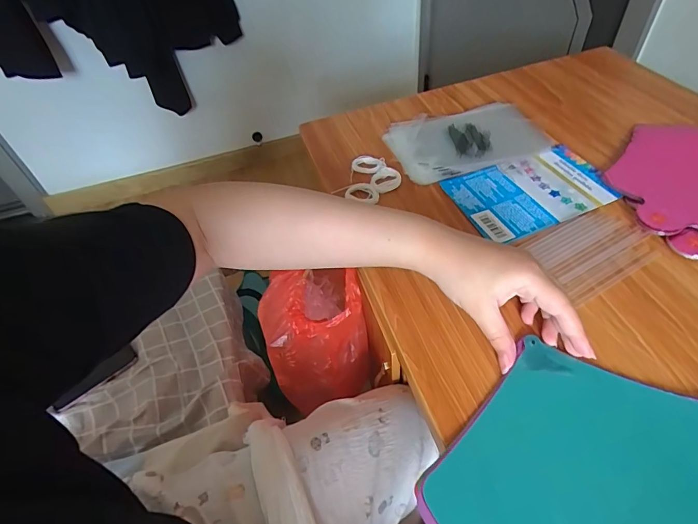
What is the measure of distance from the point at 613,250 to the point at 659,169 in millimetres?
146

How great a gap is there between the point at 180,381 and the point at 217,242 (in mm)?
460

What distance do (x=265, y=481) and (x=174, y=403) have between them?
1.012 ft

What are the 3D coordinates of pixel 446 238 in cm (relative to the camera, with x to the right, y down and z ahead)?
(8.4, -2.0, 35.3)

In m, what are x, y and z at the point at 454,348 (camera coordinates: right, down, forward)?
(0.095, 0.078, 0.372)

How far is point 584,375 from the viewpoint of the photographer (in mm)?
339

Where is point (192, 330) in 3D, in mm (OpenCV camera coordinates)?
(-311, 136, 819)

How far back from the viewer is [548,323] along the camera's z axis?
363 mm

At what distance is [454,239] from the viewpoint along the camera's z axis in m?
0.35

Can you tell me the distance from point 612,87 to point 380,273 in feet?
1.80

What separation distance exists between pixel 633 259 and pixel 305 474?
1.430 feet

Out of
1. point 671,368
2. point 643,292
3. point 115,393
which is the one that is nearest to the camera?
point 671,368

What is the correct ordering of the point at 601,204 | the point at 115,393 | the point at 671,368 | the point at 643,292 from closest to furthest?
the point at 671,368 → the point at 643,292 → the point at 601,204 → the point at 115,393

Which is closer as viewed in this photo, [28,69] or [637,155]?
[637,155]

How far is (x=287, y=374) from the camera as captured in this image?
69.3 centimetres

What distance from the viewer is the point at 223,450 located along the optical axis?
0.58 metres

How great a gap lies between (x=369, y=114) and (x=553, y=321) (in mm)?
408

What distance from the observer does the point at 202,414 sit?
0.69m

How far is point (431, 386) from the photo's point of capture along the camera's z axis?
0.35 m

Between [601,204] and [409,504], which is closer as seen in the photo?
[601,204]

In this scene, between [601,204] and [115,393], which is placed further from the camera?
[115,393]

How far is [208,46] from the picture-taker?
146.8 cm

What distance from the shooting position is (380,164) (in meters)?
0.54
